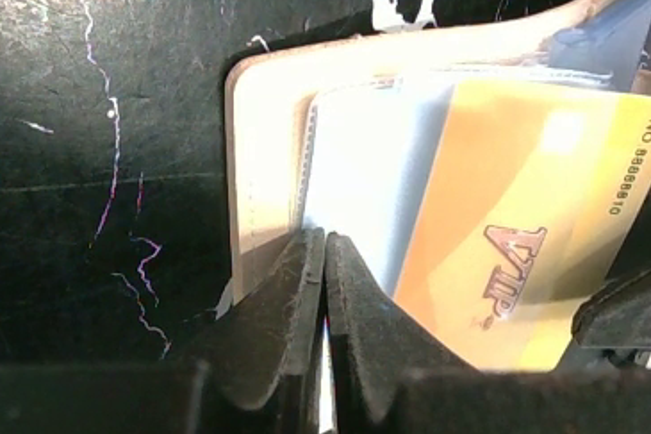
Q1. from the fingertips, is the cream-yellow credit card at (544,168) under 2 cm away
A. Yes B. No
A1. B

